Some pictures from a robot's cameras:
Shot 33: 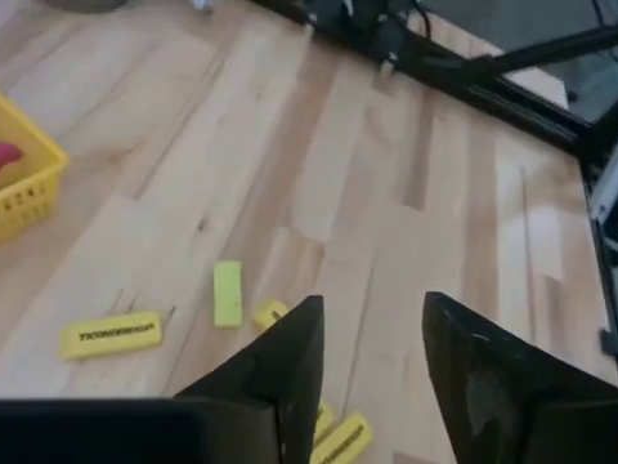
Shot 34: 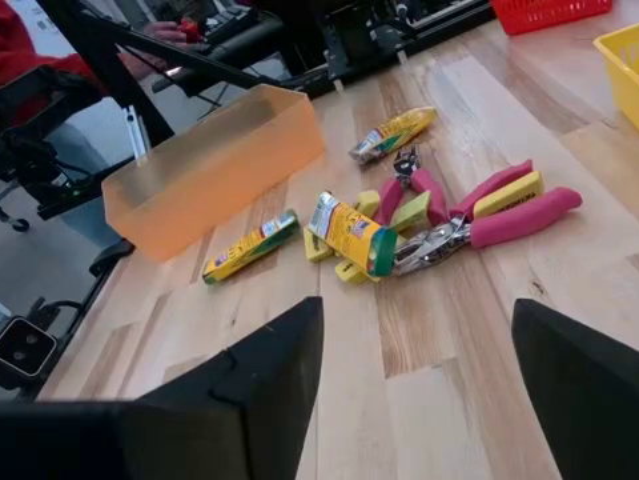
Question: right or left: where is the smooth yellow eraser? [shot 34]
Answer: right

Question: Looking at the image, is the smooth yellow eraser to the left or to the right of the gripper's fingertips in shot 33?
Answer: left

